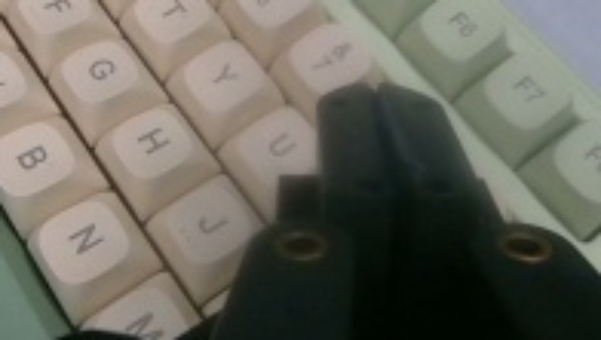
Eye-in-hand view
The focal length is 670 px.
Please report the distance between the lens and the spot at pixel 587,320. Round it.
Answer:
About 0.06 m.
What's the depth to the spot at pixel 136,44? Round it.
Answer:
About 0.14 m.
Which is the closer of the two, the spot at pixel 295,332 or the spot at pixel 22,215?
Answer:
The spot at pixel 295,332.
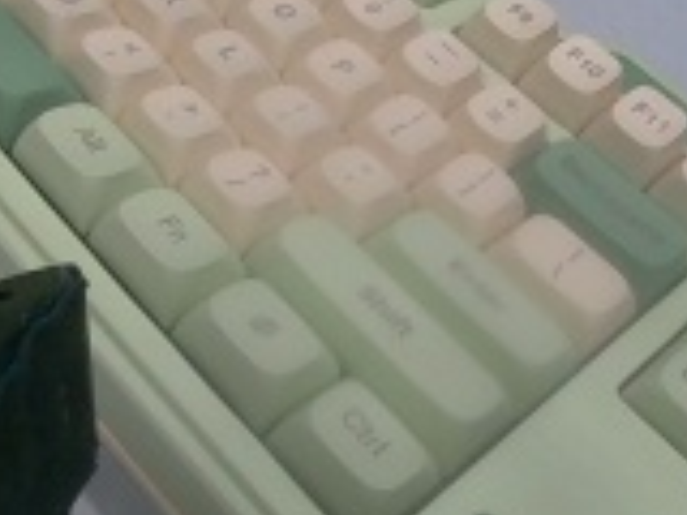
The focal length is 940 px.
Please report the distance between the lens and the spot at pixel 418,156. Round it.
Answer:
About 0.18 m.
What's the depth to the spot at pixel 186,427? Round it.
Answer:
About 0.14 m.
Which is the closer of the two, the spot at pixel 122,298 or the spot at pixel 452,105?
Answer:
The spot at pixel 122,298.
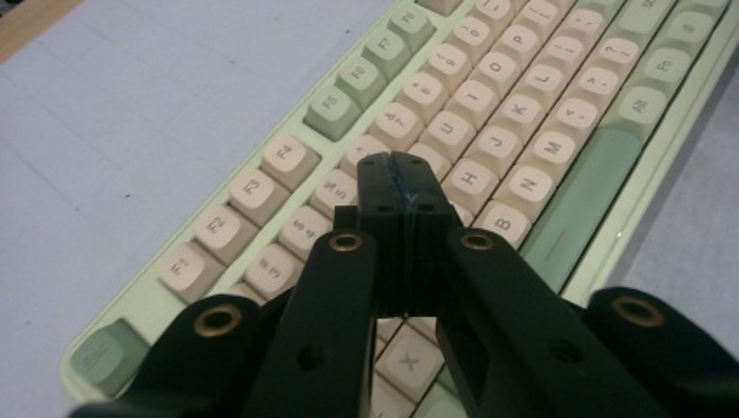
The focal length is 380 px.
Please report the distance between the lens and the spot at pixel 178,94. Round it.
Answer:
About 0.23 m.
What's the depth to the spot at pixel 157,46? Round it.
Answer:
About 0.25 m.
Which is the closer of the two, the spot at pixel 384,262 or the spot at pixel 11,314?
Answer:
The spot at pixel 384,262.
